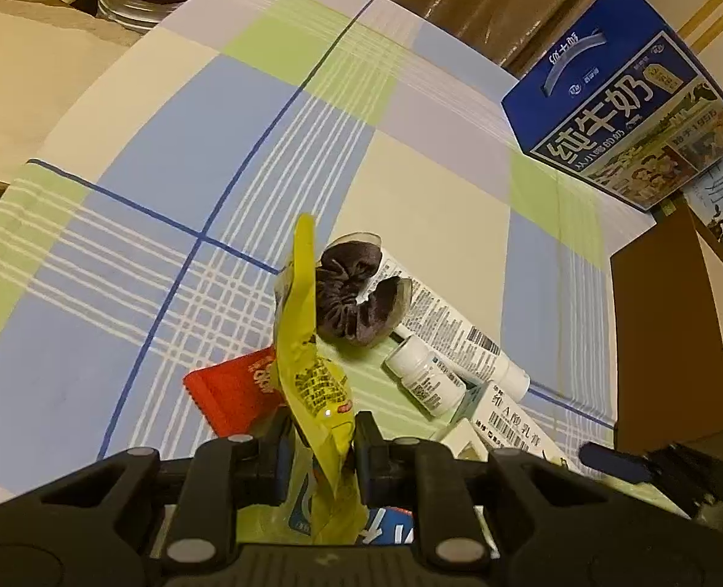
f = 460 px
The segment joining the surface at (486,305) and the surface at (437,319) has a length of 64 millimetres.
The distance from the camera to the surface at (486,305) comes out to 341 millimetres.
The distance between the lens and the surface at (437,319) is 296 millimetres.
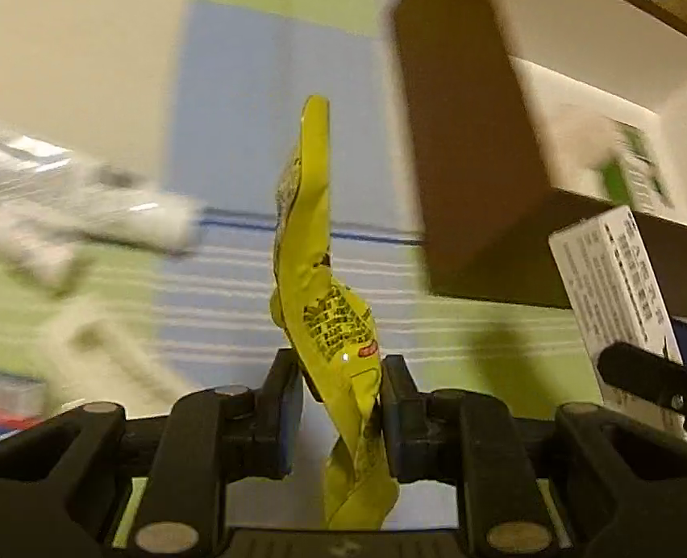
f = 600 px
The segment joining the surface at (93,67) and the surface at (409,347) has a length of 243 millimetres.
The distance from the camera to the surface at (12,60) comes out to 294 millimetres.
The distance between the lens and the surface at (472,206) is 323 millimetres.
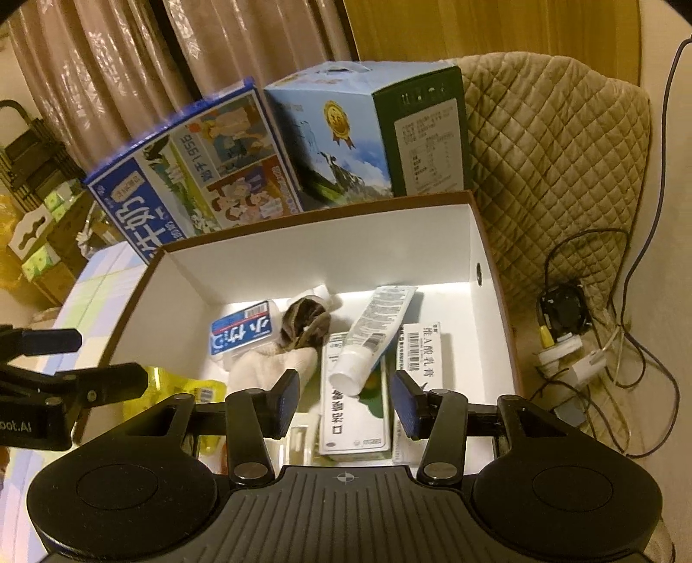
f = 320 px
The segment joining the surface at (494,284) and the surface at (528,114) has a length of 339 millimetres.
The distance from the camera to the surface at (494,284) comes out to 204 millimetres.
The distance between the lens and the surface at (556,347) is 518 millimetres.
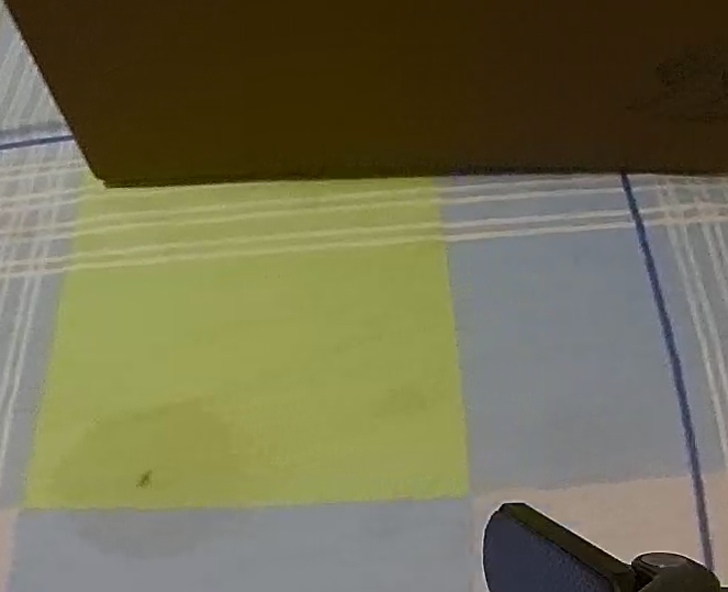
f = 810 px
The segment joining the surface at (518,386) and the surface at (678,335) has a length of 62 millimetres.
The distance from the camera to the surface at (518,386) comes out to 271 millimetres.
The distance between the lens and the surface at (160,304) is 298 millimetres.
